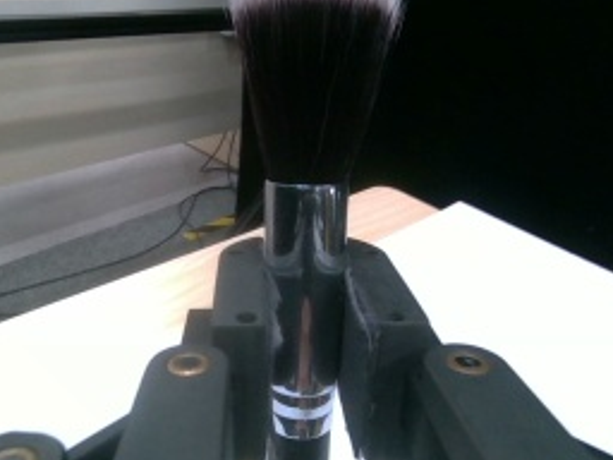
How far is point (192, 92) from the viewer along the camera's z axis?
5.536 ft

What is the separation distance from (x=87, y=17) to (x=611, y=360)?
932 millimetres

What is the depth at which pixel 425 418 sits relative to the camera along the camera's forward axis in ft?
0.242

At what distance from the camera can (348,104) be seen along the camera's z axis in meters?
0.083

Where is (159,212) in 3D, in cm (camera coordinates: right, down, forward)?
(-53.7, -6.5, 184.0)

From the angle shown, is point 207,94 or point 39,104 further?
point 207,94

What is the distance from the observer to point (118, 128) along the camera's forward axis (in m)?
1.516

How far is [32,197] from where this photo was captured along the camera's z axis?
1.506 meters

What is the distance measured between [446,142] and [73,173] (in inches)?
44.70

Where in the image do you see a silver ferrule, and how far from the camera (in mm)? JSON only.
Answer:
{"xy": [305, 286], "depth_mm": 89}

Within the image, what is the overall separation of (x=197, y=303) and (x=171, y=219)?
145.8cm

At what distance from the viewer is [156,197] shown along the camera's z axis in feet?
6.205

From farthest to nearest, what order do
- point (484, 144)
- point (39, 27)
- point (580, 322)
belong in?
point (484, 144) > point (39, 27) > point (580, 322)

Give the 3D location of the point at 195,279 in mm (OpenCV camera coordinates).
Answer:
(-98, 43, 444)

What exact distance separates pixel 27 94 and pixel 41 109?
54mm

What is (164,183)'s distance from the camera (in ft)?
6.336

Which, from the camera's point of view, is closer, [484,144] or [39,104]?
[484,144]

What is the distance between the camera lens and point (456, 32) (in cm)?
108.4
